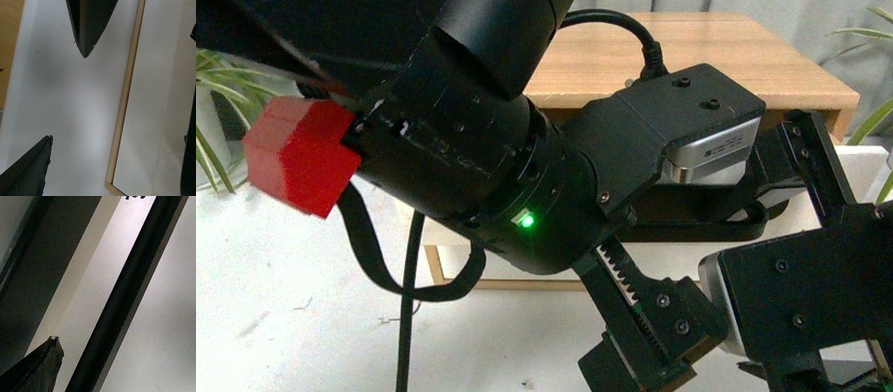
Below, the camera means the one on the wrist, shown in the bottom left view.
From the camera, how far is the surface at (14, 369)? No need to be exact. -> ~8 cm.
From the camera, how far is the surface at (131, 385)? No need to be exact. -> ~24 cm.
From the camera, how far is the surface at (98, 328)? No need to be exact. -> ~9 cm.
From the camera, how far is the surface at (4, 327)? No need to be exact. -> ~9 cm.
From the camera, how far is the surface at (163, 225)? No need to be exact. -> ~9 cm.
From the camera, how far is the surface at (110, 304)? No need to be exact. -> ~9 cm.
